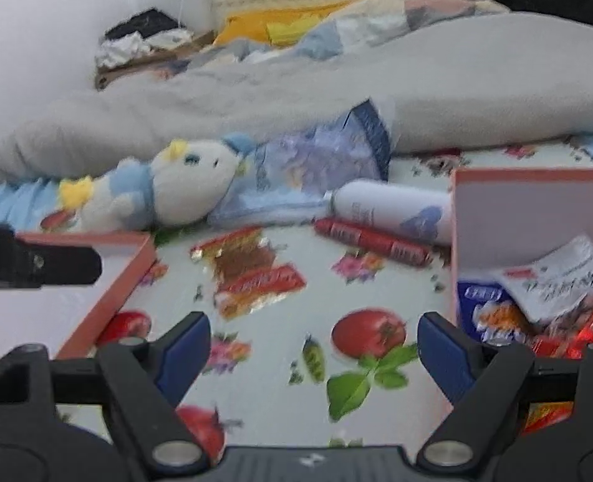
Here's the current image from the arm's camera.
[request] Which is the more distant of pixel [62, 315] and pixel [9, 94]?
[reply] That would be pixel [9, 94].
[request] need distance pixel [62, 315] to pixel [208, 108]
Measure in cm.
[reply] Roughly 46.8 centimetres in a straight line.
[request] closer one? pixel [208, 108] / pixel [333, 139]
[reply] That's pixel [333, 139].
